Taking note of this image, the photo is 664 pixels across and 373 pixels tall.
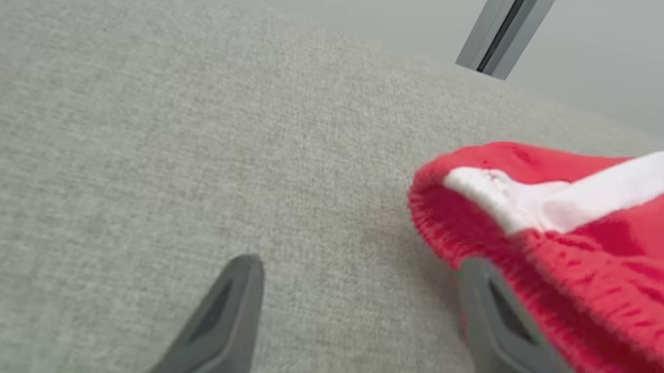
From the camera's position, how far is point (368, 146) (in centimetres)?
18.6

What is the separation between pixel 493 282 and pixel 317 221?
2.61 inches

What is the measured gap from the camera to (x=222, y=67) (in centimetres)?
20.0

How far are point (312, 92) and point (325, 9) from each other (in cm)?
39.6

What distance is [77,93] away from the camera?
0.535 ft

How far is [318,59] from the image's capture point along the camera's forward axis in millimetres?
230

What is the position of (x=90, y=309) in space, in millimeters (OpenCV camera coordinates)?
(-49, 25, 109)

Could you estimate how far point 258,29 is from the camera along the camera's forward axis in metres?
0.23

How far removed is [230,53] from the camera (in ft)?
0.69

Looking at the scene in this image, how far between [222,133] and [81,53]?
0.06m

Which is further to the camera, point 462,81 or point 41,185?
point 462,81

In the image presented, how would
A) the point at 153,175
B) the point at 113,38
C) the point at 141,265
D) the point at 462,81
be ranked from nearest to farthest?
the point at 141,265, the point at 153,175, the point at 113,38, the point at 462,81

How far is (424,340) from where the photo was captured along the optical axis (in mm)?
126

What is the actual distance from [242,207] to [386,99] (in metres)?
0.10

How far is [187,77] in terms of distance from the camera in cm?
18.7

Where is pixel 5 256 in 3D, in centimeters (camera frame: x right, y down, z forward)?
(-6.8, 1.5, 11.3)

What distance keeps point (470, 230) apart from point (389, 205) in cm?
3.9

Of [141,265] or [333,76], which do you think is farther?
[333,76]

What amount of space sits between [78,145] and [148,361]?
0.224 feet

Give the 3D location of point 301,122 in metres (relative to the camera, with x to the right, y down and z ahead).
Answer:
(-0.010, -0.022, 0.186)

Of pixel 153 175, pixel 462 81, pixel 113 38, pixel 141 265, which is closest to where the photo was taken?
pixel 141 265

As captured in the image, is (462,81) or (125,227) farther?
(462,81)

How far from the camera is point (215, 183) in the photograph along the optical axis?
0.15 metres
